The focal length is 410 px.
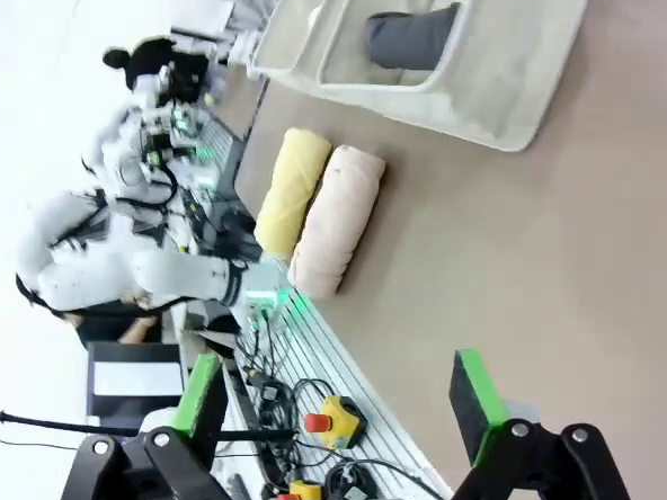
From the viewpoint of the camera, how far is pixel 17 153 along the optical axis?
3433 mm

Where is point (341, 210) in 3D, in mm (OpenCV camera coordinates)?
(11, -51, 520)

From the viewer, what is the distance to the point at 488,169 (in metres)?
0.399

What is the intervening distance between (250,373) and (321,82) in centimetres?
83.9

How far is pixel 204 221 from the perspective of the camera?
2.148 metres

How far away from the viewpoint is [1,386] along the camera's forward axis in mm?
2488

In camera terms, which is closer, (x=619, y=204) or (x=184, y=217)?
(x=619, y=204)

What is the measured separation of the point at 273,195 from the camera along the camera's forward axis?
27.42 inches

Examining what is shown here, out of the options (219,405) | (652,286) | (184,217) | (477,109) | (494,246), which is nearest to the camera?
(219,405)

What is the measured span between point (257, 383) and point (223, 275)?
0.982 feet

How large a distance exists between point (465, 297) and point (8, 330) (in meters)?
4.155

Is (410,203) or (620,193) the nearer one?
(620,193)

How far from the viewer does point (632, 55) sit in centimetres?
26.3

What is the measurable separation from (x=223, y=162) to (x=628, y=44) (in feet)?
6.673

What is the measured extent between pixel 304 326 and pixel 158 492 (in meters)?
0.870

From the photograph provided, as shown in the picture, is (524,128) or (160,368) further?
(160,368)

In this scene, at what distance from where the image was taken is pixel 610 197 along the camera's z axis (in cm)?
27.9

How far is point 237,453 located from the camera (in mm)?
1072

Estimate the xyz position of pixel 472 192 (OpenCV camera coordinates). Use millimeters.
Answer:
(147, -62, 413)

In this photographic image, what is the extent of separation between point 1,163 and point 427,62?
4849 mm

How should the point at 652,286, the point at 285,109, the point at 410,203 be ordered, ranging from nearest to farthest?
the point at 652,286 < the point at 410,203 < the point at 285,109

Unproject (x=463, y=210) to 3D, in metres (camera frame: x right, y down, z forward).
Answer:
(0.138, -0.043, 0.420)

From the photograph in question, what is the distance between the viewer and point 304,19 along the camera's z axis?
74.7cm
